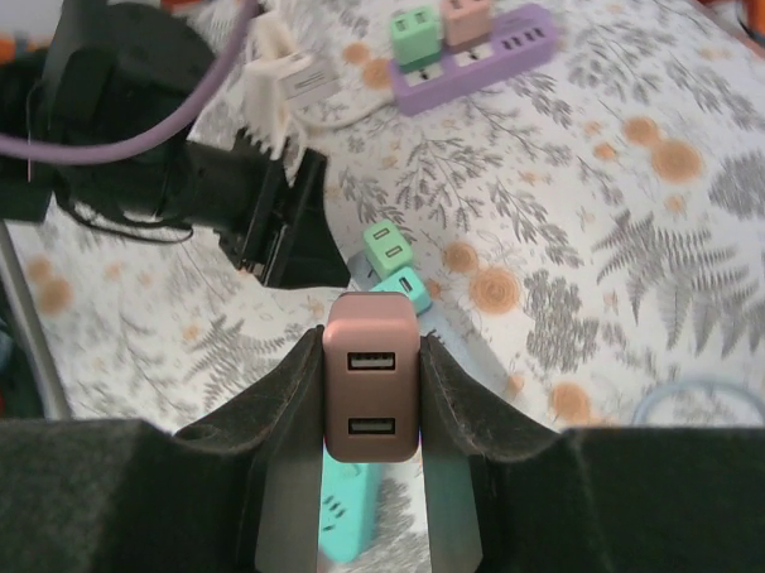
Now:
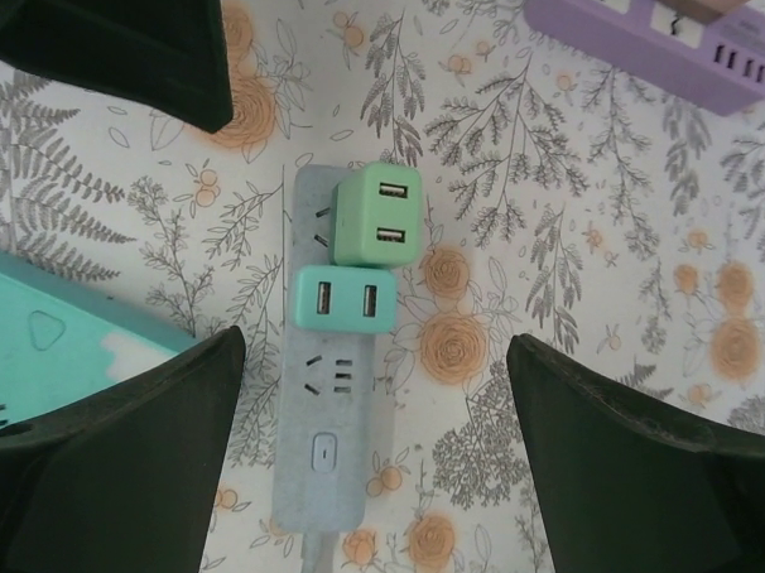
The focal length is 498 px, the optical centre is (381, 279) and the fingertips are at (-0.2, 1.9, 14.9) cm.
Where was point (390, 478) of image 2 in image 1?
[515, 383]
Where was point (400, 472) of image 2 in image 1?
[518, 376]
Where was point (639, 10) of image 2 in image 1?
[448, 66]
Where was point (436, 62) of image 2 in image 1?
[377, 170]
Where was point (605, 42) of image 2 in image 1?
[448, 91]
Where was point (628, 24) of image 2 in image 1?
[449, 76]
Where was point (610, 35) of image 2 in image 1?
[446, 87]
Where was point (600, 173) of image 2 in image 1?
[503, 145]
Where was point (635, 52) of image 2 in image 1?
[467, 81]
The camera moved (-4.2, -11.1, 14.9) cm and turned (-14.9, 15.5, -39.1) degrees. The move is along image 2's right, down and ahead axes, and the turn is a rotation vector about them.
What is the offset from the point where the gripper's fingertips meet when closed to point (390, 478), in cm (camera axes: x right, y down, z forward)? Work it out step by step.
Match in image 1: (515, 383)
Lens distortion: small
Corrected for the turn = (515, 383) rotated by (14.9, -15.5, 39.1) degrees = (336, 274)
Shift in y = 274 − 478 = -204 px
Pixels from centre = 274 − 279 = -5 px
Depth = (focal length × move down − pixels from centre × move ahead) ÷ shift = (498 × (-11.1) − (-5) × 14.9) ÷ (-204) = (-5527.8 − (-74.5)) ÷ (-204) = -5453.3 ÷ (-204) = 26.7 cm
Right of the camera = (x − centre x) × depth ÷ focal length = (390 − 381) × 26.7 ÷ 498 = 0.5 cm
Down from the camera = (y − centre y) × depth ÷ focal length = (478 − 279) × 26.7 ÷ 498 = 10.7 cm
From the fingertips = (right, down, depth) − fingertips = (0.5, 10.7, 26.7) − (-0.2, 1.9, 14.9) = (0.7, 8.8, 11.8) cm
Is that point where the fingertips would close? no
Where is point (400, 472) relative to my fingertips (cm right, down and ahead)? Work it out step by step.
Match in image 1: (518, 376)
Lens distortion: small
Corrected for the turn = (518, 376) rotated by (14.9, -15.5, 39.1) degrees = (342, 271)
Shift in y = 271 − 472 = -201 px
Pixels from centre = 271 − 279 = -8 px
Depth = (focal length × move down − pixels from centre × move ahead) ÷ shift = (498 × (-11.1) − (-8) × 14.9) ÷ (-201) = (-5527.8 − (-119.2)) ÷ (-201) = -5408.6 ÷ (-201) = 26.9 cm
Right of the camera = (x − centre x) × depth ÷ focal length = (400 − 381) × 26.9 ÷ 498 = 1.0 cm
Down from the camera = (y − centre y) × depth ÷ focal length = (472 − 279) × 26.9 ÷ 498 = 10.4 cm
From the fingertips = (right, down, depth) − fingertips = (1.0, 10.4, 26.9) − (-0.2, 1.9, 14.9) = (1.2, 8.5, 12.0) cm
Is that point where the fingertips would close? no
